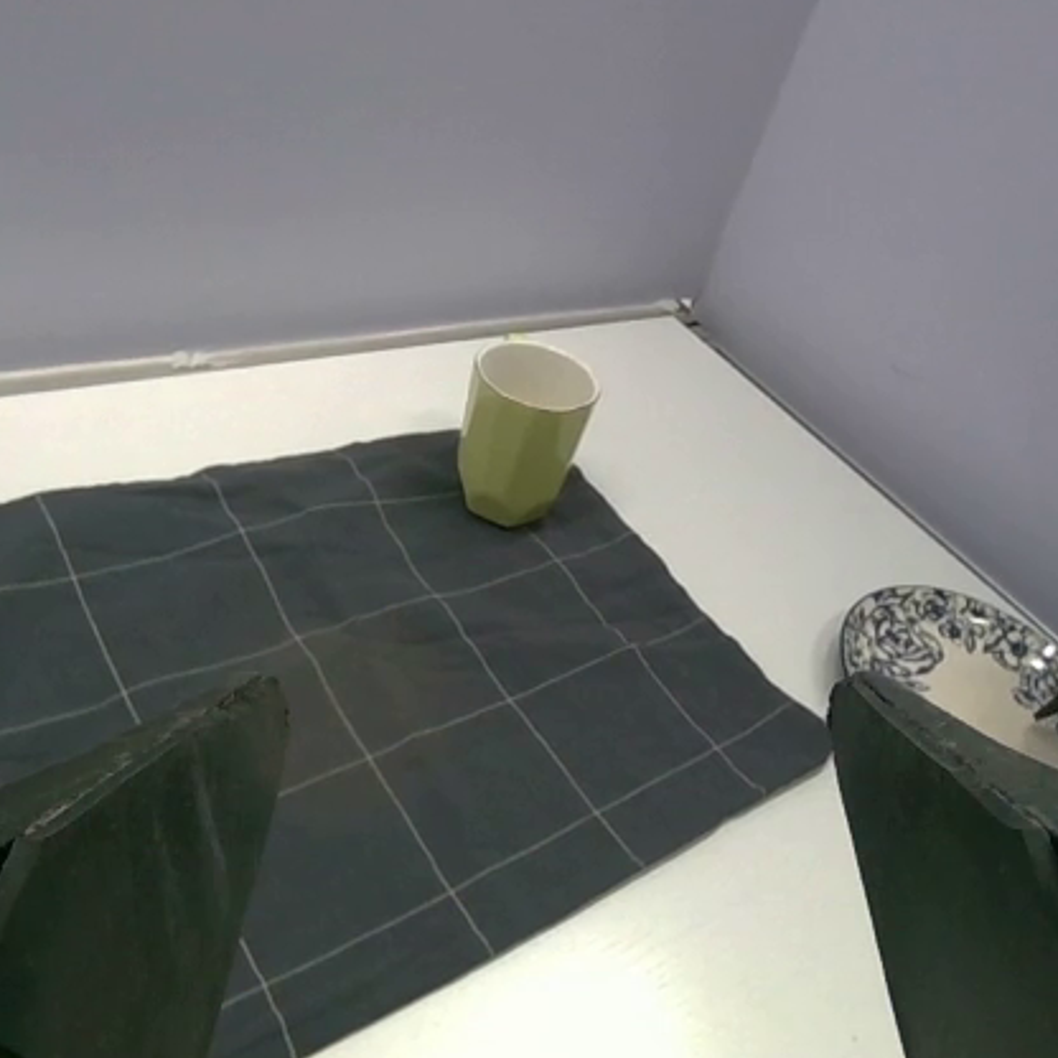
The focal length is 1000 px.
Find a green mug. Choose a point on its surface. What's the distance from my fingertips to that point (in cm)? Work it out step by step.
Where the fingertips would meet: at (558, 687), depth ≈ 14.9 cm
Green mug: at (527, 428), depth ≈ 63.4 cm
Ahead = object depth - fingertip depth = 63.4 - 14.9 = 48.5 cm
Right of the fingertips ≈ -3.8 cm
Down from the fingertips ≈ -11.2 cm
Straight-line distance = sqrt(ahead^2 + right^2 + down^2) = sqrt(48.5^2 + (-3.8)^2 + (-11.2)^2) = 49.9 cm
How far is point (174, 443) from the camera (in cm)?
66.5
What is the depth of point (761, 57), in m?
0.900
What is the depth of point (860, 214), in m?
0.908
